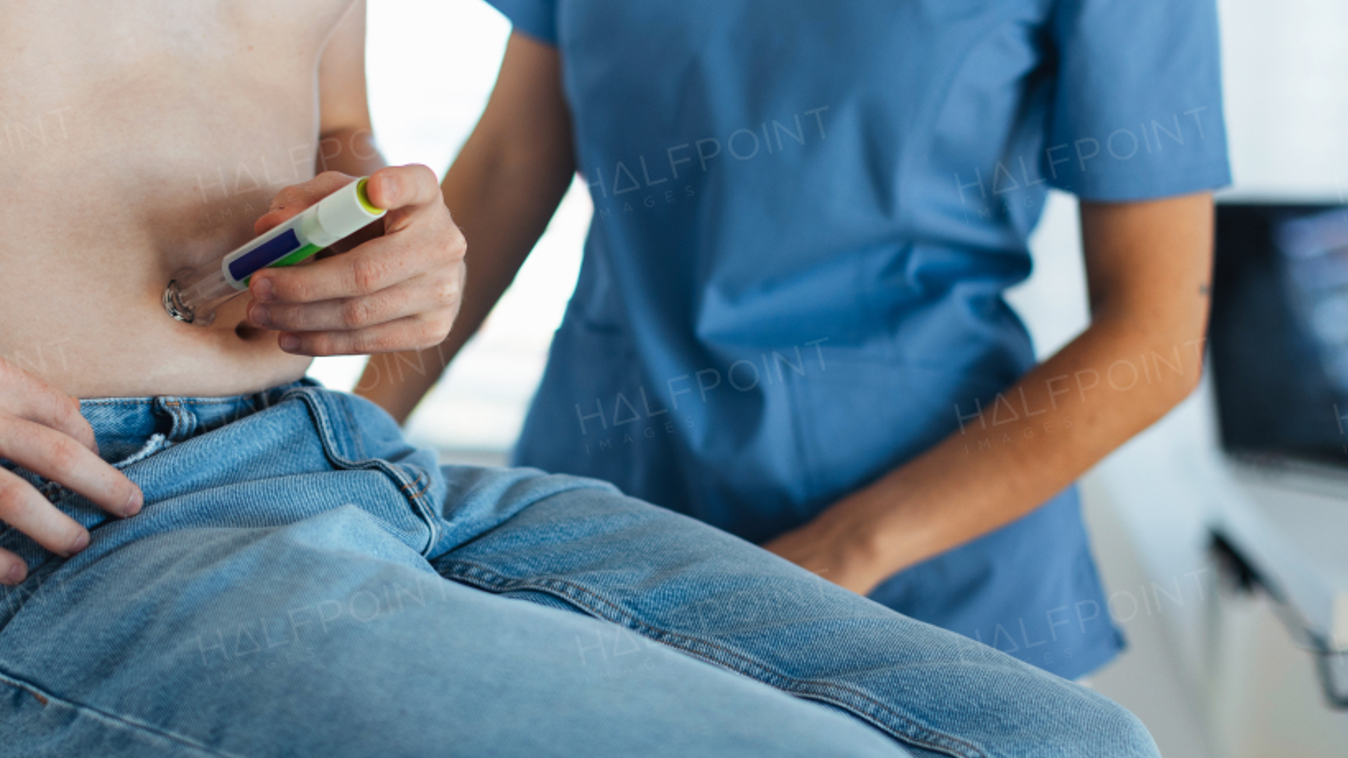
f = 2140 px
How far back from the lens is the blue scrub top? 4.6 ft
From the insulin pen @ (x=273, y=250), how far is the blue scrub top @ (x=844, y=125)? 1.5 ft
